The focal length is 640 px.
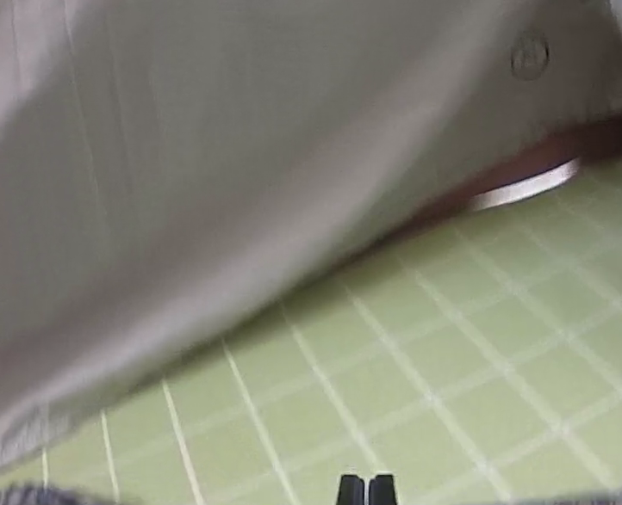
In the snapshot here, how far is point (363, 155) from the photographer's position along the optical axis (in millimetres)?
327

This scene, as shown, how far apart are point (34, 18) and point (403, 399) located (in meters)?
0.23

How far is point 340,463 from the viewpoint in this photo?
26.6 centimetres

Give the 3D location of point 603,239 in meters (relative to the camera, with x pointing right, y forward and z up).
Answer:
(0.170, 0.351, 0.011)

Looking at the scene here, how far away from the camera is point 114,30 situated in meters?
0.24

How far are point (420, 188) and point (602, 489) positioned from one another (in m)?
0.20

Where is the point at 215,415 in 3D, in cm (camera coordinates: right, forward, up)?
(-4.7, 30.6, -7.9)

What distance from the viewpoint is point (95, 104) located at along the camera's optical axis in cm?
25.6

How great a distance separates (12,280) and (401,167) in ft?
0.67

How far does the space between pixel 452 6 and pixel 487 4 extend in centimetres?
2.3

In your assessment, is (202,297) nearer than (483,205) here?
Yes

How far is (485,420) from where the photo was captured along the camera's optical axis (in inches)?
10.49

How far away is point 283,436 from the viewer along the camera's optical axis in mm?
286

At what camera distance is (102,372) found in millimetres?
323

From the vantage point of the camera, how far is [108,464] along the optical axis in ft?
0.97

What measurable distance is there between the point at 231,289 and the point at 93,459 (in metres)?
0.11

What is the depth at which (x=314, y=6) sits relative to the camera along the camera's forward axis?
0.888 ft

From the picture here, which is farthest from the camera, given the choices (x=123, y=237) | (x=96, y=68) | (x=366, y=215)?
(x=366, y=215)

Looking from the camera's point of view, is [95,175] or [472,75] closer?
[95,175]

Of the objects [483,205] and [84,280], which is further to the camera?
[483,205]

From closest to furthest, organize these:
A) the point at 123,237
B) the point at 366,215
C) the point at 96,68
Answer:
the point at 96,68, the point at 123,237, the point at 366,215

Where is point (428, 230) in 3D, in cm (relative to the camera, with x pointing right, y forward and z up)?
(7.2, 39.3, 1.4)

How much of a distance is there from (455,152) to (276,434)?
0.19 metres
